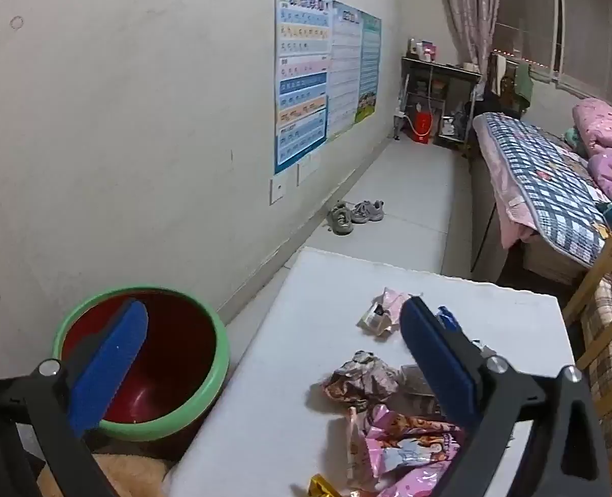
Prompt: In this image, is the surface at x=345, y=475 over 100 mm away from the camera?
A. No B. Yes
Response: B

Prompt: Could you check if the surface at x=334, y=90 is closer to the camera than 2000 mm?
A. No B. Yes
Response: B

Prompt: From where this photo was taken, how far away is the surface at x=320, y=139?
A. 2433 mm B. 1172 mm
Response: B

